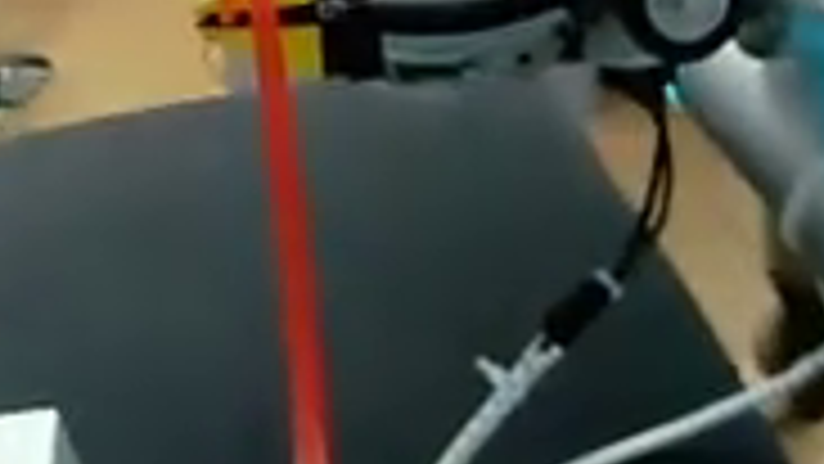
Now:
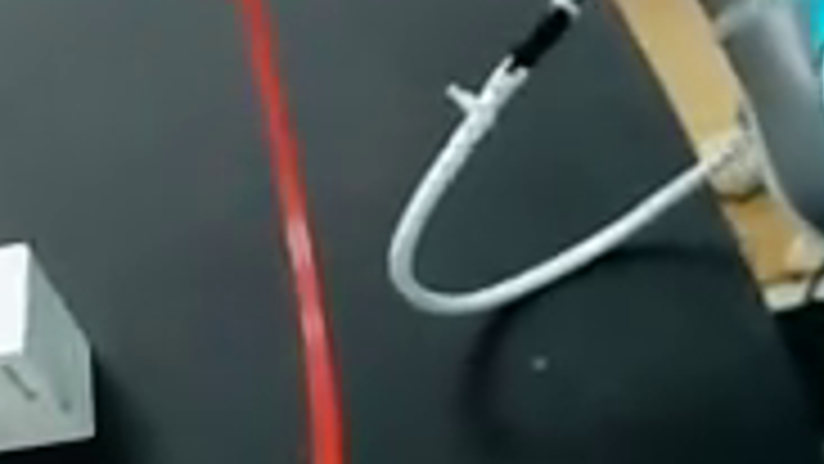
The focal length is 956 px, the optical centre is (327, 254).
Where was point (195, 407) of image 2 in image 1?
out of view
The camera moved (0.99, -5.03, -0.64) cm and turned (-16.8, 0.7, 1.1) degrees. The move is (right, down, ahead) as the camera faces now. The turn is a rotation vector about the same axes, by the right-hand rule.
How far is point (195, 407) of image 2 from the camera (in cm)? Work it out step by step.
Match in image 1: out of view, so can't triangulate
Depth ≈ 52.7 cm
